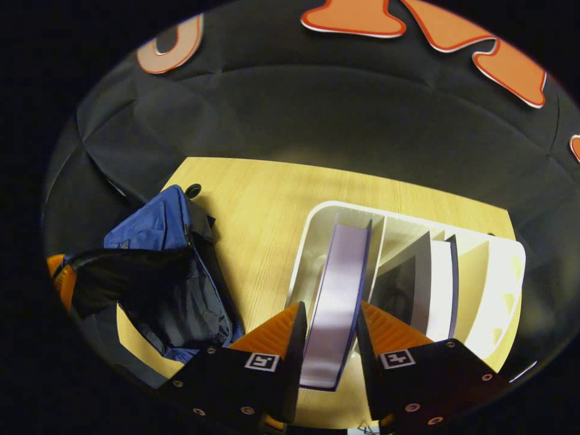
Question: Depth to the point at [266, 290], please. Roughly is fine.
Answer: approximately 34 centimeters

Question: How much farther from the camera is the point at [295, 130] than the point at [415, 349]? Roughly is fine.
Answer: approximately 31 centimeters

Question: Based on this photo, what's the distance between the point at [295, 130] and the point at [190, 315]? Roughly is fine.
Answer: approximately 47 centimeters

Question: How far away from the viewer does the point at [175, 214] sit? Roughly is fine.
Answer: approximately 32 centimeters

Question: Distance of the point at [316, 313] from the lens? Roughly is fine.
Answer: approximately 12 centimeters

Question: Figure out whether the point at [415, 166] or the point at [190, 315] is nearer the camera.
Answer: the point at [190, 315]

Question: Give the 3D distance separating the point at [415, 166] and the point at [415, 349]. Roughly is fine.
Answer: approximately 43 centimeters

